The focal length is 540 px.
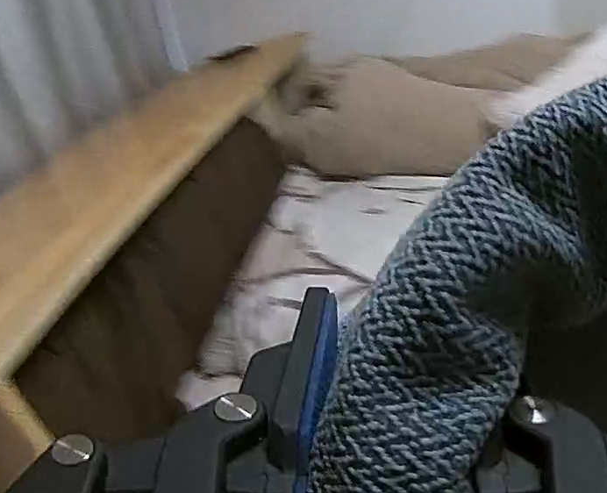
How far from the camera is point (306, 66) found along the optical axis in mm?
1107

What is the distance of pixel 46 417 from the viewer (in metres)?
0.351

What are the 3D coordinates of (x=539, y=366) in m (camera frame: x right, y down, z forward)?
(0.049, 0.027, 0.105)

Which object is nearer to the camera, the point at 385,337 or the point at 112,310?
the point at 385,337

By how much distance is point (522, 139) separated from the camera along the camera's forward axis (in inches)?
3.06

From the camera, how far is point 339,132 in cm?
87.3

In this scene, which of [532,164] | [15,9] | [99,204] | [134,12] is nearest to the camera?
[532,164]

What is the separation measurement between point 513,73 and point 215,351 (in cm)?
70.9

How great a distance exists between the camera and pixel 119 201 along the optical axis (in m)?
0.447

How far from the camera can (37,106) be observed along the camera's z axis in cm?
74.3

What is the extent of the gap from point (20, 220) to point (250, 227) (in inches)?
12.98

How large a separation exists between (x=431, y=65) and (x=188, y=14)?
0.582 m

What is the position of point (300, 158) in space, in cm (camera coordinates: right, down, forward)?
(-0.6, -14.9, 90.9)

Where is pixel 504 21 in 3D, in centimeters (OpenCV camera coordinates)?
(42.9, -48.0, 102.8)

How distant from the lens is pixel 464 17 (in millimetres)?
1045

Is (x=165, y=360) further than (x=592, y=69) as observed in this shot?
No

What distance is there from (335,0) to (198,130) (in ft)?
2.134

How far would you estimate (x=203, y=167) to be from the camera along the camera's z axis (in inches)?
26.37

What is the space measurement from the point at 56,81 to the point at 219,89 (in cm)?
28.4

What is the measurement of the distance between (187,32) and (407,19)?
516 mm

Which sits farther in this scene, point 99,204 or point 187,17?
point 187,17

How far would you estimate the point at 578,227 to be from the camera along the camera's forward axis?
7.6 cm

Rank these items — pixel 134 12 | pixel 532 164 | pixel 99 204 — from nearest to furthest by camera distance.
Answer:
pixel 532 164 → pixel 99 204 → pixel 134 12
